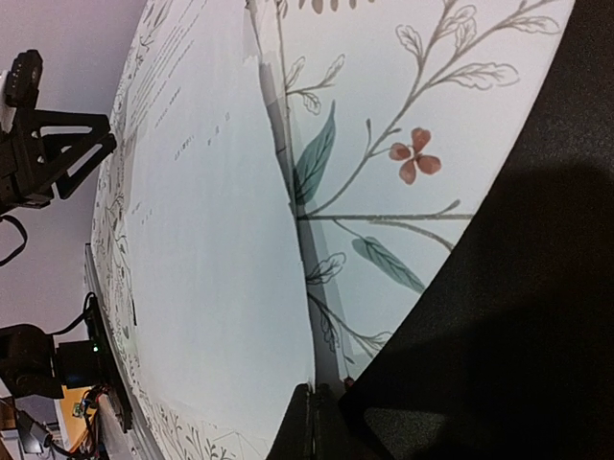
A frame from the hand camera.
Operator: The black folder located at (507, 287) is how far from the camera? Give it in centimeters. Digits only.
Robot: 6.1
Operator: which one closer to camera, the white sheet located at (212, 240) or the spot at pixel (167, 366)?
Robot: white sheet located at (212, 240)
Operator: Does the spot at pixel (244, 43) sit beyond the 30 centimetres mark from the camera?
Robot: No.
